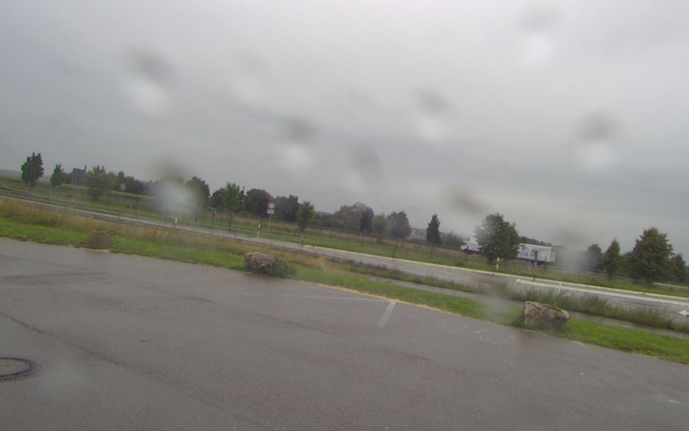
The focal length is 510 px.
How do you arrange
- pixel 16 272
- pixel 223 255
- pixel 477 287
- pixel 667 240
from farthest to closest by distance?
pixel 667 240 > pixel 477 287 > pixel 223 255 > pixel 16 272

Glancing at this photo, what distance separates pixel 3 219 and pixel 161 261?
6451 millimetres

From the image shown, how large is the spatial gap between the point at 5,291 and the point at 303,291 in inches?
198

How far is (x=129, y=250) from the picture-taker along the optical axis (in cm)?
1388

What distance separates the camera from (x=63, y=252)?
12.4 metres

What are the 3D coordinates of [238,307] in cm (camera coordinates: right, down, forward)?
(-167, 141, 823)

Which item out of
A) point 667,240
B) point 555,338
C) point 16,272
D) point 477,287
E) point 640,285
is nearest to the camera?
point 555,338

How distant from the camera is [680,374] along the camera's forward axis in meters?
6.84

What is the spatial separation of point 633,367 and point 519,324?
256 centimetres

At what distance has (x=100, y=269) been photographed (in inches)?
413

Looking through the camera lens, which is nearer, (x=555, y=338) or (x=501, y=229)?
(x=555, y=338)

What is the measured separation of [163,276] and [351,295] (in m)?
3.79

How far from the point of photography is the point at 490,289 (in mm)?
23383

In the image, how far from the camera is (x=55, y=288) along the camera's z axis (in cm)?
817

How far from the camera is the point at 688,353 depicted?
8366 millimetres

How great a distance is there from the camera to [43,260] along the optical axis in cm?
1061

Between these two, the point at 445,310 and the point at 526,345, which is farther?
the point at 445,310

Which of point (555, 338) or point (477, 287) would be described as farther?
point (477, 287)

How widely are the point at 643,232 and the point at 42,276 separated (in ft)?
170

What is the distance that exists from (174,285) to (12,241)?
616cm

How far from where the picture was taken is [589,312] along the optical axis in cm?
2115

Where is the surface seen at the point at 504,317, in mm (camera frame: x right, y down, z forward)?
(3317, 2031, 10353)

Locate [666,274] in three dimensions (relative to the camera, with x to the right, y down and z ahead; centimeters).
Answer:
(2993, 526, 4552)
